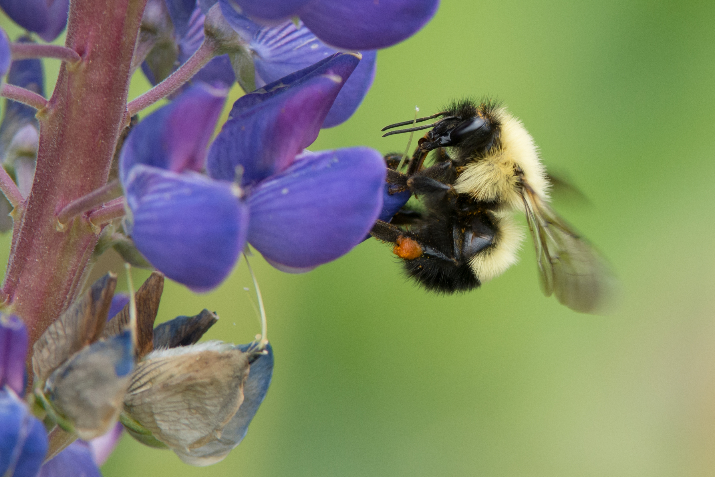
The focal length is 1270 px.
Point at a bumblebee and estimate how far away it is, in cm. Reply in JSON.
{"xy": [484, 210], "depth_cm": 8.2}
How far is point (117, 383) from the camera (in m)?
0.056
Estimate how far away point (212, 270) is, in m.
0.054
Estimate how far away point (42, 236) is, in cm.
6.1
